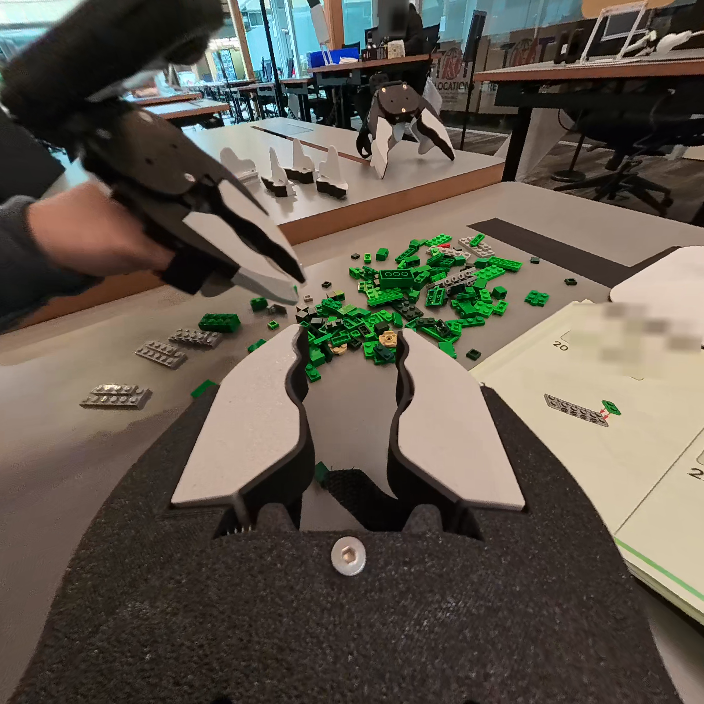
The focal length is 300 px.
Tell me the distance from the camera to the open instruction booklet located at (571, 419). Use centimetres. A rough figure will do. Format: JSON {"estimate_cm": 18}
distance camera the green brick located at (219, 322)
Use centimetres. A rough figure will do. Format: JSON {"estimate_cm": 27}
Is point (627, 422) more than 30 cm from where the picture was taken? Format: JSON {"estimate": false}
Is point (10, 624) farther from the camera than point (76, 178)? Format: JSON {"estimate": false}
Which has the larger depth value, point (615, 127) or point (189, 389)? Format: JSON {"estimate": "point (615, 127)"}
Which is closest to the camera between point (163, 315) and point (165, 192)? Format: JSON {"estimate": "point (165, 192)"}
